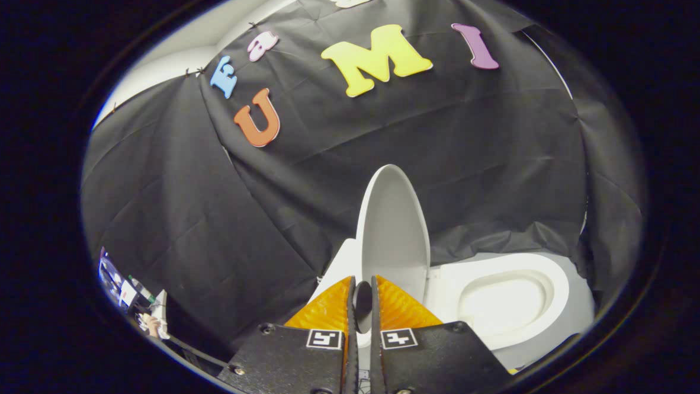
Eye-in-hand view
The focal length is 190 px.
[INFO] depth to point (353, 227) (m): 1.205
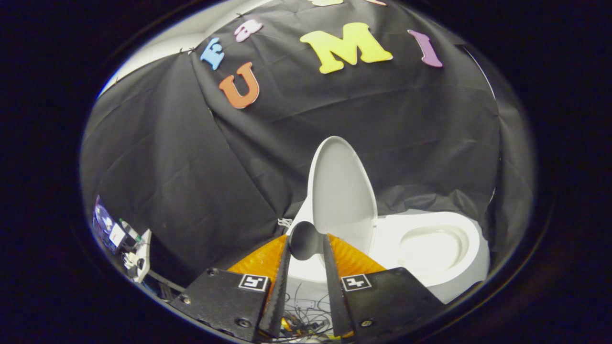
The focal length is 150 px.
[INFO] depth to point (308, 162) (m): 1.101
